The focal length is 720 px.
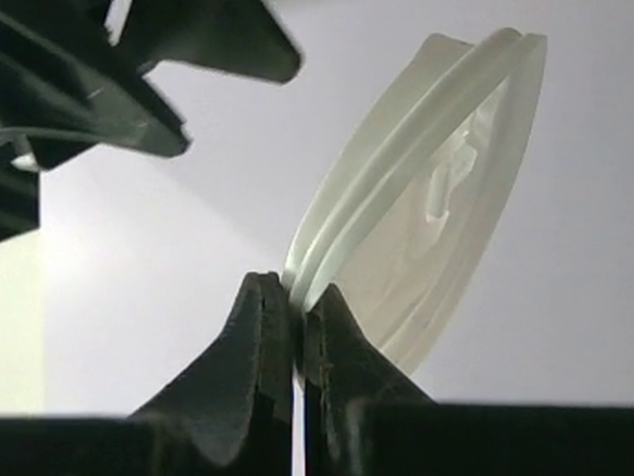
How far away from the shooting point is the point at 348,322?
11.6cm

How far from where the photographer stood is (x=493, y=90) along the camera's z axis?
0.146m

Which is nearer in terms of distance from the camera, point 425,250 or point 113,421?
point 113,421

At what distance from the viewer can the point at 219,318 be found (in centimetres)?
87.9

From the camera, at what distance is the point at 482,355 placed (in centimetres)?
74.5

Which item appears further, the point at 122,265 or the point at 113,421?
the point at 122,265

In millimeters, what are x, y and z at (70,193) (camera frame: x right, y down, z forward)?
(-350, -63, 1021)

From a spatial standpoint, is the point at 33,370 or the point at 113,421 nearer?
the point at 113,421

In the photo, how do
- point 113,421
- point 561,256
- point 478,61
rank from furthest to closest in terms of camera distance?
point 561,256 > point 478,61 > point 113,421

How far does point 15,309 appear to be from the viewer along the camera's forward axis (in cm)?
106.0

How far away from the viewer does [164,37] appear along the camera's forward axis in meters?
0.281

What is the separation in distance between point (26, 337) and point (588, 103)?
810mm

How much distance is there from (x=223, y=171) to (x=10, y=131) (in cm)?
68.2

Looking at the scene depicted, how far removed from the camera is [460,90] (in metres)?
0.139

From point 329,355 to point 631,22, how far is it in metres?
0.785

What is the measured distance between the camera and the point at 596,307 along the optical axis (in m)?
0.712

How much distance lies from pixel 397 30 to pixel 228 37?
2.166 ft

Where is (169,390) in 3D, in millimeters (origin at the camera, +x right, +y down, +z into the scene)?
(-18, 19, 89)

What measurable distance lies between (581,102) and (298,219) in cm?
34.5

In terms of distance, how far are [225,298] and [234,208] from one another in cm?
11.4

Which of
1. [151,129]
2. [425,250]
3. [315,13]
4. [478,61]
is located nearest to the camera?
[478,61]

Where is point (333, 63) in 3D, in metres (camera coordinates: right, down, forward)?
(0.021, -0.221, 0.906)

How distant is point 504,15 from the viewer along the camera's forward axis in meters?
0.827
